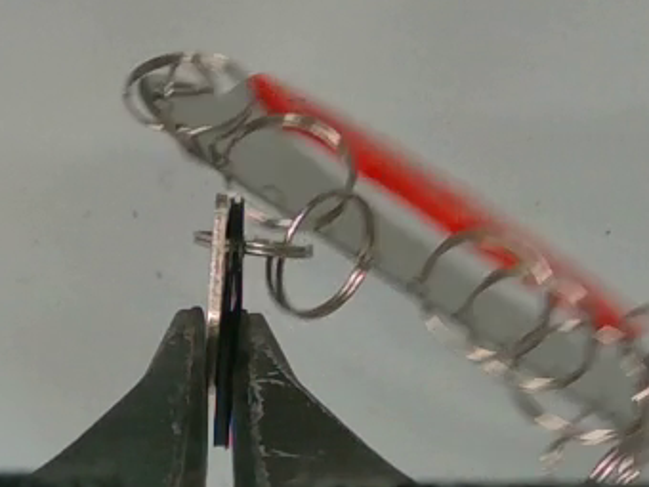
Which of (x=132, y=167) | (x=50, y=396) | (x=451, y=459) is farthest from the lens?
(x=50, y=396)

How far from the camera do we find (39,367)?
596 mm

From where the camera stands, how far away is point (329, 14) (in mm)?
451

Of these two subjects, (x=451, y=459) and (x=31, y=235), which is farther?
(x=31, y=235)

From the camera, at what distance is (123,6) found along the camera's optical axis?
552 mm

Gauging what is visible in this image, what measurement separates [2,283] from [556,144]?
44.2 centimetres

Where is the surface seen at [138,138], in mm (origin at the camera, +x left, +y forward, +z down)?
(125, 539, -70)

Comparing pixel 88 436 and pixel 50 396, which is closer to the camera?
pixel 88 436

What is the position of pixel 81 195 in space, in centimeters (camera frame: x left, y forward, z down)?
(17.5, 57.3, -3.4)

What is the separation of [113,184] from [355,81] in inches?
7.97

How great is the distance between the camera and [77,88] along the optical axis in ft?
1.896

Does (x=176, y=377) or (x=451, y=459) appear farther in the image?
(x=451, y=459)

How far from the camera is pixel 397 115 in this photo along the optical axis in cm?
42.5

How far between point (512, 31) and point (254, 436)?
0.338 meters

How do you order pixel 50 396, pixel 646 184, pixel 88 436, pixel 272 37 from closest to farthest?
pixel 88 436 → pixel 646 184 → pixel 272 37 → pixel 50 396

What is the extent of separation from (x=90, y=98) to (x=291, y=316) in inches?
9.37

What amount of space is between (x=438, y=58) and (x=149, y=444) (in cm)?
35.4

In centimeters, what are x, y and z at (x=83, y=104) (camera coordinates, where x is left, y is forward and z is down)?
(17.4, 57.4, -10.0)

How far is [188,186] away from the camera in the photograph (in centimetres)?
51.1

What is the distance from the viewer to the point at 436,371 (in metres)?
0.410

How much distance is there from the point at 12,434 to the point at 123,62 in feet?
0.977

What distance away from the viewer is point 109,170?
555 millimetres

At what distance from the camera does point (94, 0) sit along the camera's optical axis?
1.866 feet
